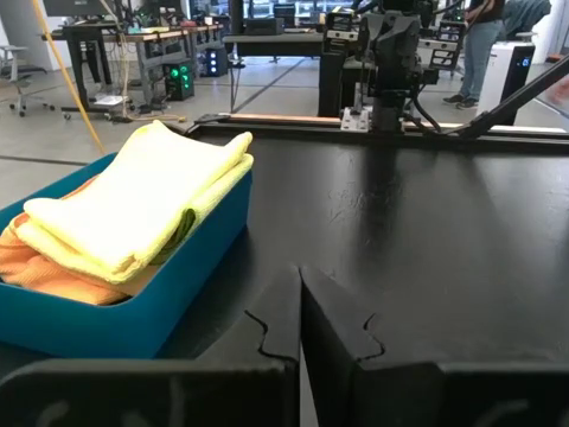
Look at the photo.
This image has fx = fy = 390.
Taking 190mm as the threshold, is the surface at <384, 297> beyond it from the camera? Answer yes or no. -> yes
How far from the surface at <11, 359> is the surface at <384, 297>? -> about 292mm
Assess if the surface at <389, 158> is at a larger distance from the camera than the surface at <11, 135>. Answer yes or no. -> no
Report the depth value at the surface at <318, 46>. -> about 1401mm
